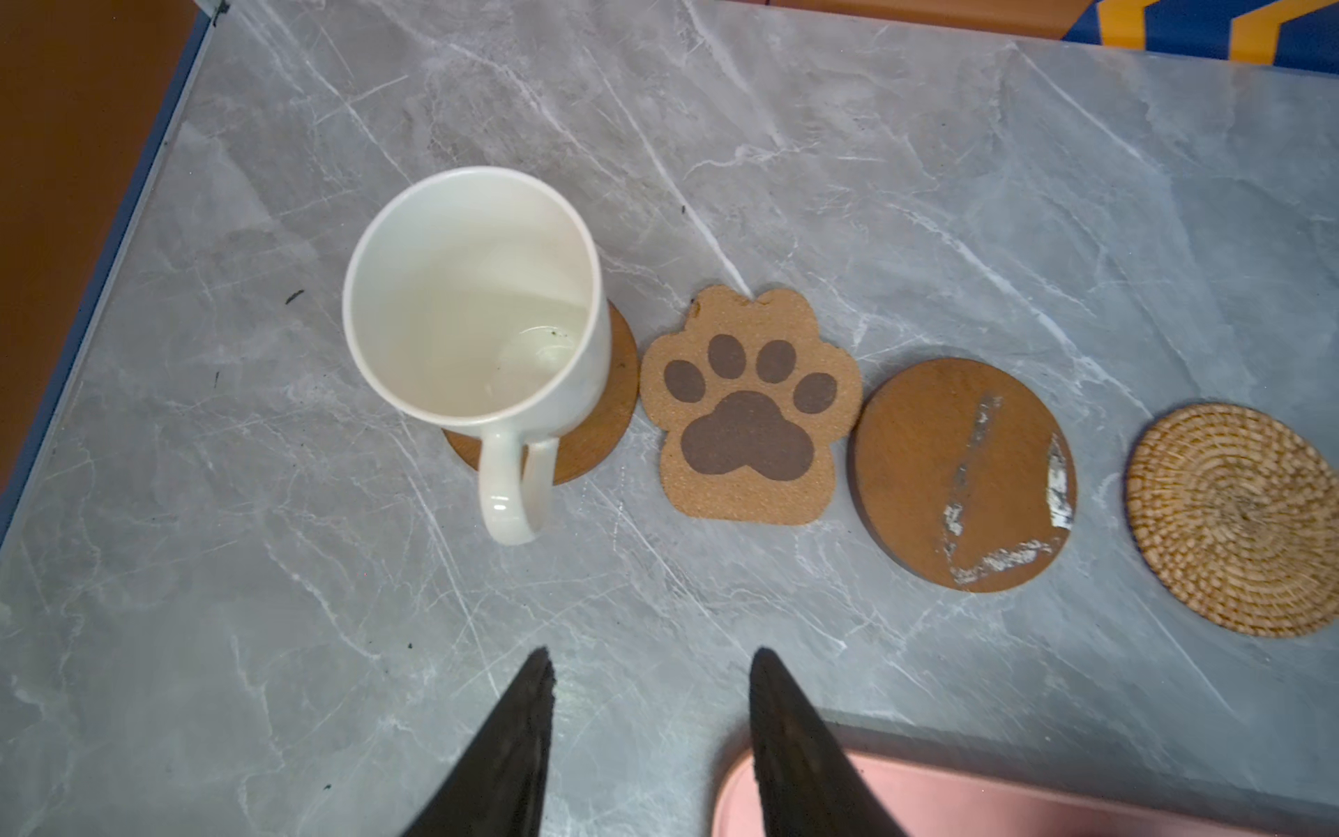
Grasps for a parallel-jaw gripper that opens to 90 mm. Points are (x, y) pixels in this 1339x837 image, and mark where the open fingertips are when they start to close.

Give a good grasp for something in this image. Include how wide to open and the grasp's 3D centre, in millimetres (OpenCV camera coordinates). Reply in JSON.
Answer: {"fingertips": [[428, 444], [626, 289]], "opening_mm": 90, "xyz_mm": [-46, -16, 175]}

